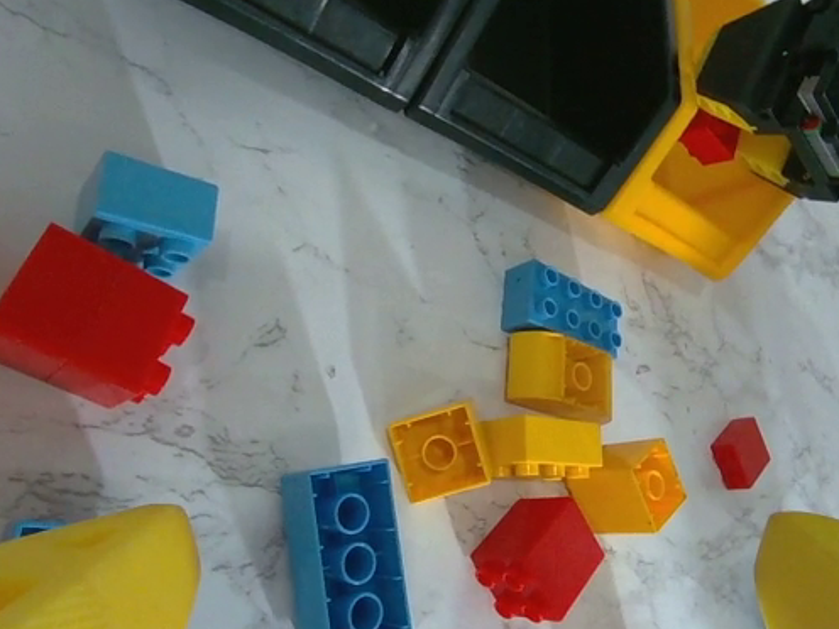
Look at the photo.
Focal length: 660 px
What does the big red block at (542, 555) measure across? Answer in mm. A rough figure will do.
52 millimeters
Depth of the blue brick at (354, 619) from the viewer? Answer in mm. A rough figure will do.
214 millimeters
What depth does the camera see the big red block at (542, 555) at? Answer in mm. A rough figure will do.
255 millimeters
Measure the blue lego at (151, 213) to the yellow bin at (721, 205), straight line. Answer in mm. A rough figure will do.
342 millimeters
